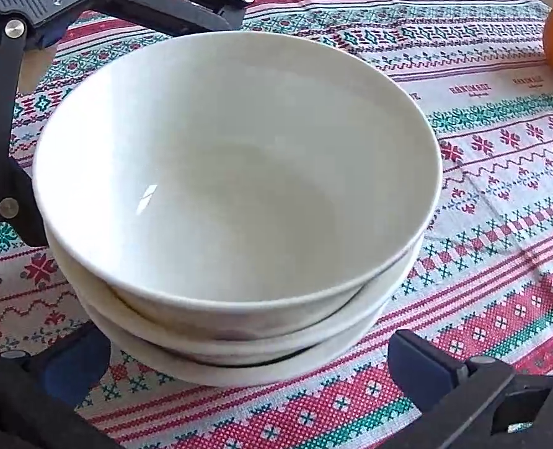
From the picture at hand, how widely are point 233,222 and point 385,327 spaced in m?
0.087

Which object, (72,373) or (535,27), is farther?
(535,27)

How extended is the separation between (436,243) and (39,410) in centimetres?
19.7

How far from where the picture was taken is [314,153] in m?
0.152

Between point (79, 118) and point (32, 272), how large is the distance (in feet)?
0.331

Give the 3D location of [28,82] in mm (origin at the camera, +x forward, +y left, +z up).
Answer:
(180, 111, 65)

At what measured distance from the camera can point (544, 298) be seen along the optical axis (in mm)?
209

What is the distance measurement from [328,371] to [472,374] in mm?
89

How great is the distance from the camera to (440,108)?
28.3cm

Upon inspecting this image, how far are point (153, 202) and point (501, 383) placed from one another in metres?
0.112

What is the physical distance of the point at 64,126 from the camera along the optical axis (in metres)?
0.113

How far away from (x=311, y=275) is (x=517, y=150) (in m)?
0.210

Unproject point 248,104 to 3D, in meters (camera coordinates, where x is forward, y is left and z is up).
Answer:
(0.151, 0.009, 0.040)

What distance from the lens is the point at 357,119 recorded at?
0.141 metres

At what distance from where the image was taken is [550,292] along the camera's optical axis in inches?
8.26

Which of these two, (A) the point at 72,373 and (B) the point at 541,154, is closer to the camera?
(A) the point at 72,373

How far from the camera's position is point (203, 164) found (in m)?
0.153

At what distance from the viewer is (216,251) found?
14.3 centimetres

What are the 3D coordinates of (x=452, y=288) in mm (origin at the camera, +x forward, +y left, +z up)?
(207, -84, -30)

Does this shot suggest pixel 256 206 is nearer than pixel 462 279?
Yes

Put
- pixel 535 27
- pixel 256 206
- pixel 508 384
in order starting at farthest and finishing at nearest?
pixel 535 27, pixel 256 206, pixel 508 384

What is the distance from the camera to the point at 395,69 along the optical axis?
0.987 feet

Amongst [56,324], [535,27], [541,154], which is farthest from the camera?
[535,27]
